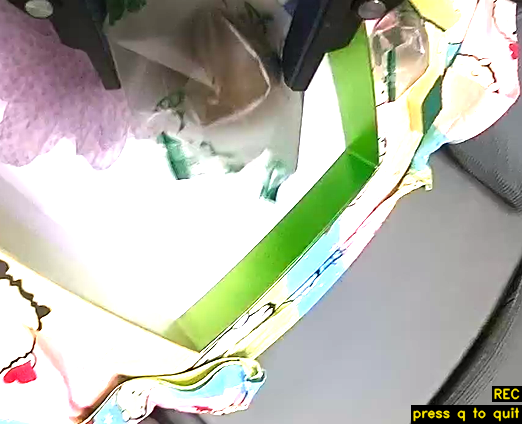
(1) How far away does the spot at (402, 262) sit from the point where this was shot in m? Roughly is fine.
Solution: around 0.67 meters
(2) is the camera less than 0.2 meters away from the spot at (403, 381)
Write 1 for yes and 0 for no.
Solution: 0
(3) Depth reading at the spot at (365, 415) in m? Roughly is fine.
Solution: around 0.55 meters
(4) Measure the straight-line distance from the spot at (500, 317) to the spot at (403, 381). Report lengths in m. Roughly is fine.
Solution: around 0.24 meters
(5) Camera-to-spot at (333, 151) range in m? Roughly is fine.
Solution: around 0.31 meters
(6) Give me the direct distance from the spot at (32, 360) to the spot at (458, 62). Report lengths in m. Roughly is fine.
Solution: around 0.77 meters
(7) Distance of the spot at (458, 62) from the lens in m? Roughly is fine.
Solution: around 0.59 meters
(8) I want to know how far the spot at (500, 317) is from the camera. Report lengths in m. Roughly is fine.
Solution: around 0.61 meters
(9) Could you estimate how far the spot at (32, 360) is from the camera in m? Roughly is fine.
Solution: around 0.25 meters
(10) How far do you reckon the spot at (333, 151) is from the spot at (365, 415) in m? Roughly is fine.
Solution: around 0.48 meters
